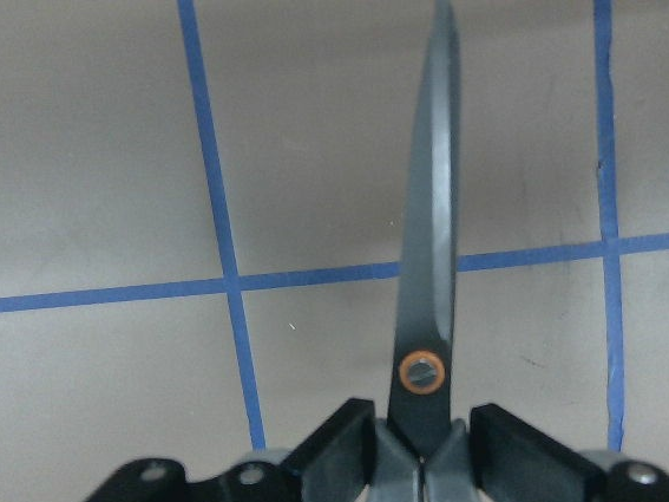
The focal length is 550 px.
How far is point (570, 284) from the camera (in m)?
0.330
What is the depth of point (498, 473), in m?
0.131
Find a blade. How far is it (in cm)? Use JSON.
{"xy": [418, 410], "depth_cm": 13.6}
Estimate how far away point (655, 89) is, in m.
0.317
